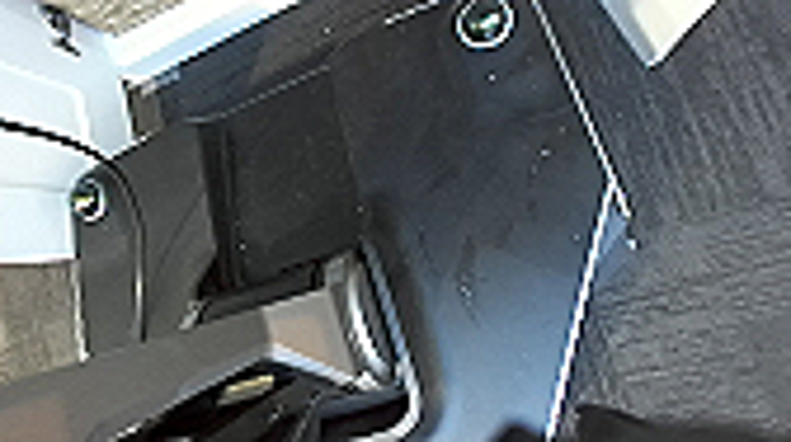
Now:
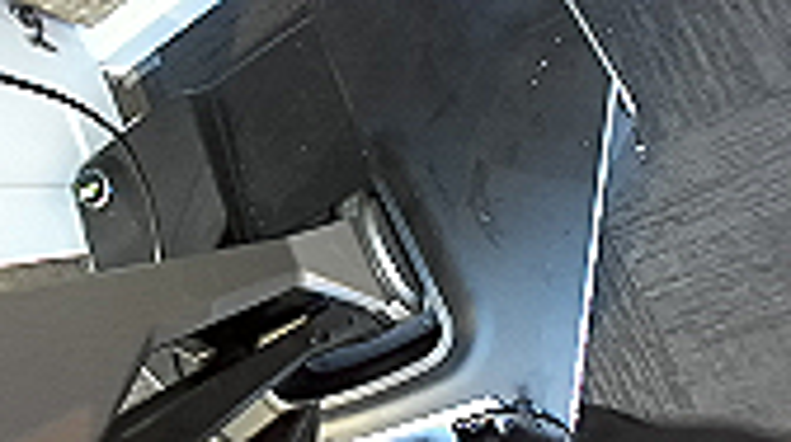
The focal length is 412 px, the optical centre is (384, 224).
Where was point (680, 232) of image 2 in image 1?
[667, 322]
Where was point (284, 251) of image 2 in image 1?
[257, 322]
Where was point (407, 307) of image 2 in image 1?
[377, 379]
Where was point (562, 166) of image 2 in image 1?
[551, 257]
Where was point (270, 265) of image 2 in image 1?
[240, 339]
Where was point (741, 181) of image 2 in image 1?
[731, 280]
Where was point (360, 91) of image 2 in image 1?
[364, 149]
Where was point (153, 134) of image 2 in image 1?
[154, 156]
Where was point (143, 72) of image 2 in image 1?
[159, 85]
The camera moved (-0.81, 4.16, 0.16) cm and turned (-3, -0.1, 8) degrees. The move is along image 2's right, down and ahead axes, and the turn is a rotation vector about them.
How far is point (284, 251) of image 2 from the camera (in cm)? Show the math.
Match in image 1: (257, 322)
Lens distortion: small
Without the rotation = (257, 322) rotated by (3, 0.1, -8) degrees = (272, 316)
Disparity in y = 316 - 251 = 65 px
Pixels from centre = 316 - 224 = 92 px
Depth = (focal length * move down - pixels from centre * move ahead) / disparity = (412 * 4.16 - 92 * 0.16) / 65 = (1713.92 - 14.72) / 65 = 1699.2 / 65 = 26.1 cm
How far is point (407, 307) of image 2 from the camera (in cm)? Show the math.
Match in image 1: (377, 379)
Lens distortion: small
Without the rotation = (377, 379) rotated by (3, 0.1, -8) degrees = (398, 354)
Disparity in y = 354 - 307 = 47 px
Pixels from centre = 354 - 224 = 130 px
Depth = (focal length * move down - pixels from centre * move ahead) / disparity = (412 * 4.16 - 130 * 0.16) / 47 = (1713.92 - 20.8) / 47 = 1693.12 / 47 = 36.0 cm
